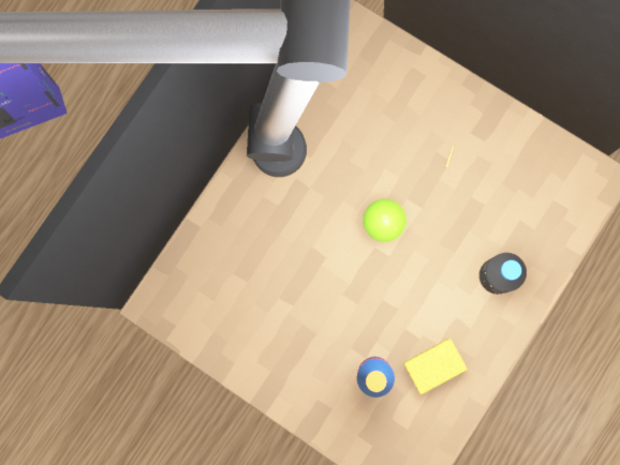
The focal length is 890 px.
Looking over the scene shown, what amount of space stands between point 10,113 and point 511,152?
0.853m

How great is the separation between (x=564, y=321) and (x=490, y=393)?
0.707 m

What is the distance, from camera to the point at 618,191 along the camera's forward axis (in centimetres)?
155.0

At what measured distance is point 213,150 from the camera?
164.1 centimetres

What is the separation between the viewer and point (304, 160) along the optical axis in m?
1.578

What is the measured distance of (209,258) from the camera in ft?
5.196

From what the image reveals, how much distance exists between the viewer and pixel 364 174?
1.583 meters

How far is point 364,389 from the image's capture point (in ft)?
4.564

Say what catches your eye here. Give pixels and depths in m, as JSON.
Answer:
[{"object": "bottle", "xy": [502, 273], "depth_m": 1.396}, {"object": "sponge", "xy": [434, 365], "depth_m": 1.502}]

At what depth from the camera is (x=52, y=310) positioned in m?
2.244

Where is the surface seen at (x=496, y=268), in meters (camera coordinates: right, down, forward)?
(0.299, 0.058, 1.423)

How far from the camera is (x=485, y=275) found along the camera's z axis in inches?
57.71

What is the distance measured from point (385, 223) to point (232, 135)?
37.7 centimetres

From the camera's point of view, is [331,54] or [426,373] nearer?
[331,54]

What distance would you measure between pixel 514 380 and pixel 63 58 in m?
1.500

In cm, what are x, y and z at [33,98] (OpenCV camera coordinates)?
(-43.7, -21.3, 140.0)
